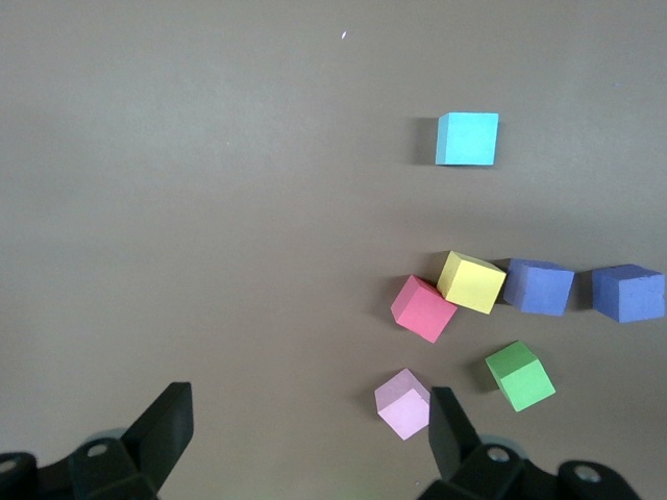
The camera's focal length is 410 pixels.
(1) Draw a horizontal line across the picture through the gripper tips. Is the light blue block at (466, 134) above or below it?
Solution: The light blue block at (466, 134) appears above the gripper tips in the picture.
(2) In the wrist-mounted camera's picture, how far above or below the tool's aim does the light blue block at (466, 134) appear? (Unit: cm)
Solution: Estimate: 17.8 centimeters up.
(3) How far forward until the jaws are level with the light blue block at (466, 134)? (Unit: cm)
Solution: Estimated 33.9 centimeters.
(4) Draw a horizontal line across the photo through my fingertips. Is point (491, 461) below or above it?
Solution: Point (491, 461) appears below the fingertips in the photo.
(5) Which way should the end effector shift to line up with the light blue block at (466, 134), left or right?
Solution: Confirmed: right.
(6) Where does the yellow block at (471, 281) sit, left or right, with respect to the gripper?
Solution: Right for the yellow block at (471, 281).
